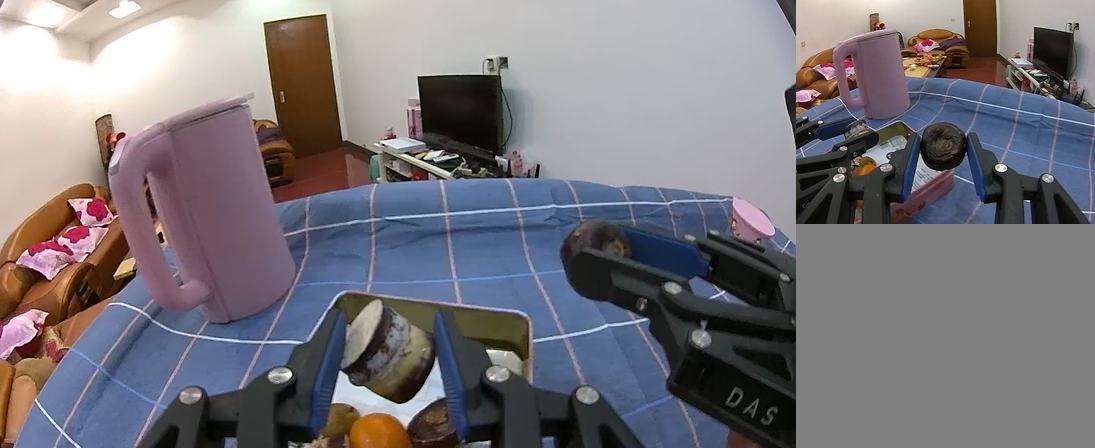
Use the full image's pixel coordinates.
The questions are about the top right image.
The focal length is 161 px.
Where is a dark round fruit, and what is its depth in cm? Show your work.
Pixel: (943, 146)
Endpoints: (943, 121), (943, 171)
Size in pixels = 171 - 121 = 50 px
Real size ~ 3.7 cm
Distance = focal length * real size / size in pixels = 161 * 3.7 / 50 = 11.9 cm
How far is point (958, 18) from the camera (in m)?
3.887
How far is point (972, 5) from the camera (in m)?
3.721
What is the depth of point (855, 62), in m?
0.332
